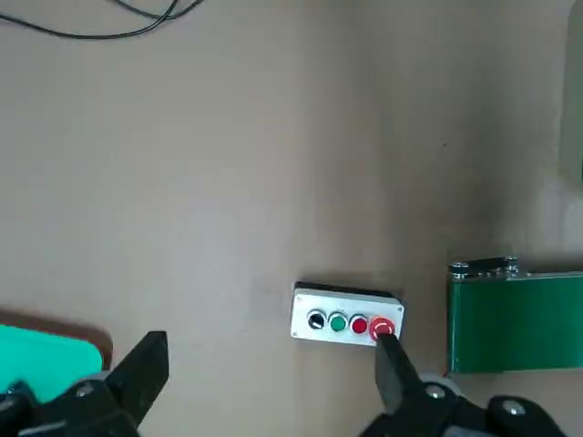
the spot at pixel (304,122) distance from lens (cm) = 58
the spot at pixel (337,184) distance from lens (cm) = 59
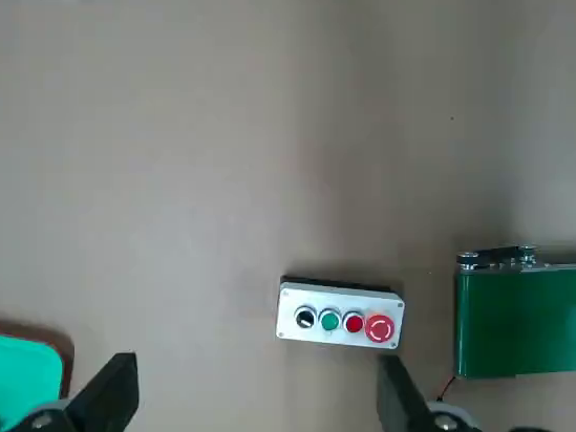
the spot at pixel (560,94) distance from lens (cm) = 60
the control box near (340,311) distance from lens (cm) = 55
